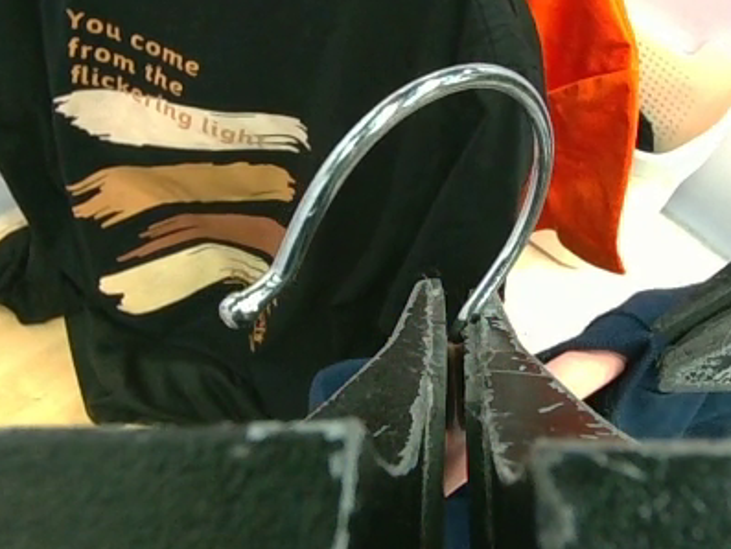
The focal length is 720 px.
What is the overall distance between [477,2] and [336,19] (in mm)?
85

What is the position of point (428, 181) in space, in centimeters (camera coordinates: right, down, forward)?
(3.3, -4.9, 37.8)

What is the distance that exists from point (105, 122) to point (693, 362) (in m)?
0.449

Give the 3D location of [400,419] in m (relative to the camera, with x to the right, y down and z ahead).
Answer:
(0.004, 0.016, 0.082)

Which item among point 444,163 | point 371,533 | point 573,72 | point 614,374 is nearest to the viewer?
point 371,533

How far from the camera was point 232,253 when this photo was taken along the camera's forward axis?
0.595m

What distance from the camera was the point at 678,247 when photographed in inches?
32.96

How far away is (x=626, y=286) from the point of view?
78.8cm

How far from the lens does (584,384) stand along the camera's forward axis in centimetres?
16.5

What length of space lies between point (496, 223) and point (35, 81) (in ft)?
1.137

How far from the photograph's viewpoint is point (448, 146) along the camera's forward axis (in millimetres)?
353

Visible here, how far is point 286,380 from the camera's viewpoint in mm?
585

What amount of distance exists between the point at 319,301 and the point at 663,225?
536 mm

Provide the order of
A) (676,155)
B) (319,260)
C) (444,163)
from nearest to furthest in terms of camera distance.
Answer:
(444,163) → (319,260) → (676,155)

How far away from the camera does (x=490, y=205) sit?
353mm

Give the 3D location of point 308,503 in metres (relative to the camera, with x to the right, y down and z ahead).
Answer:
(-0.002, 0.010, 0.034)

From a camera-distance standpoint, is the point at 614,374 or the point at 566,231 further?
the point at 566,231

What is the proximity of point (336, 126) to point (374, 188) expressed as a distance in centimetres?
4.2

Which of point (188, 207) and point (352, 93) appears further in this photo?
point (188, 207)

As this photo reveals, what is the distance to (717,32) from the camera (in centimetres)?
74.4

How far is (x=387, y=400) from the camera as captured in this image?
89 mm

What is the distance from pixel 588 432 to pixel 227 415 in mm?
548

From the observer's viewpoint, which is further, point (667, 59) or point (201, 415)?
point (667, 59)
